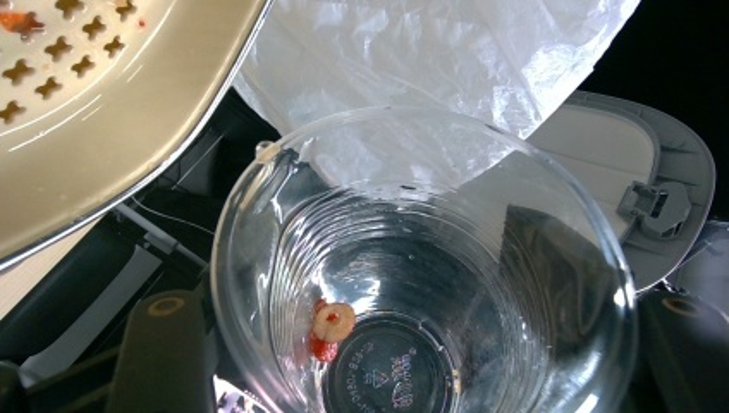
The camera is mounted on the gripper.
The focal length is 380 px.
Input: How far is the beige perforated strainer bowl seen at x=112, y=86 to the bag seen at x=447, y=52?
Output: 4.9 in
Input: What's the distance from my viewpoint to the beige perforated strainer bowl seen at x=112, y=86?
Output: 4.8 in
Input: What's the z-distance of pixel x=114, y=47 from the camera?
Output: 4.6 in
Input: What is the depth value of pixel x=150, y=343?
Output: 2.3 in
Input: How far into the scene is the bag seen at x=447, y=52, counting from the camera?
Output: 6.1 in
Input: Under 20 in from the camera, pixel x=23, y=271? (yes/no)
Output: yes
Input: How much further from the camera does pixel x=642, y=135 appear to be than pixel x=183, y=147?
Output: 6.8 in
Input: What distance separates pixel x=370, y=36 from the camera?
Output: 6.3 in
